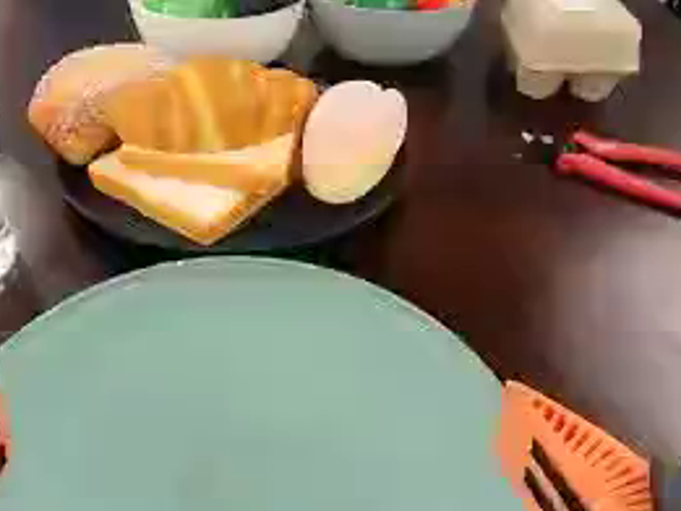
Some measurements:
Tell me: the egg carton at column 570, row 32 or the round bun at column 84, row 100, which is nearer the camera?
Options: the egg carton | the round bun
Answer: the round bun
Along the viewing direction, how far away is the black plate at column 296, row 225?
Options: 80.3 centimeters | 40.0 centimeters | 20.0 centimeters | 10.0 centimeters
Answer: 40.0 centimeters
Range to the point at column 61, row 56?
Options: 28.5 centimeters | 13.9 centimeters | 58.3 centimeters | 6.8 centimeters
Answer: 58.3 centimeters
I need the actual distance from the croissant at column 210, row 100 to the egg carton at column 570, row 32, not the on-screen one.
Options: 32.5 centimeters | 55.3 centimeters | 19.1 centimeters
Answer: 32.5 centimeters
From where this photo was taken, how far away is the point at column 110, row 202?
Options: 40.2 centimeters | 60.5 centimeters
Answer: 40.2 centimeters
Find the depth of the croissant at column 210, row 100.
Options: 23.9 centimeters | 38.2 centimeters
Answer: 38.2 centimeters
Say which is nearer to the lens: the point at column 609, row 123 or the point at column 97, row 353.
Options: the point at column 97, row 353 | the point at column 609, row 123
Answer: the point at column 97, row 353
